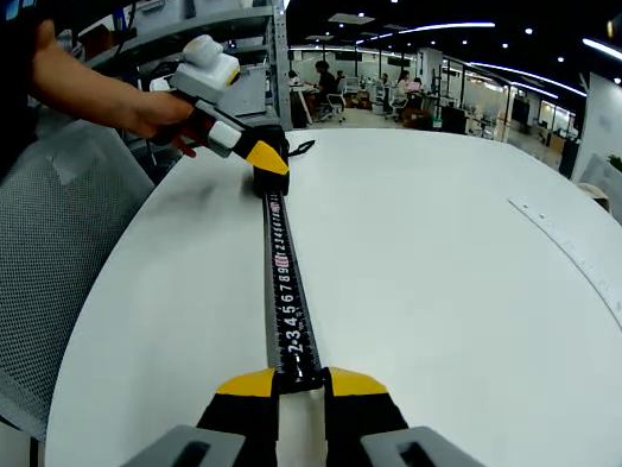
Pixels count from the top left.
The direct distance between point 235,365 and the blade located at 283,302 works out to 52mm.
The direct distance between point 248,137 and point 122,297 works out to 217mm.
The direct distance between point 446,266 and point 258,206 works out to 219mm.
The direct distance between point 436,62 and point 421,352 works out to 6953mm.
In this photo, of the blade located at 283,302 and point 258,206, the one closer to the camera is the blade located at 283,302.
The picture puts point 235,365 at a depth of 135mm.
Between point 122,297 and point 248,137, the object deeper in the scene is point 248,137.
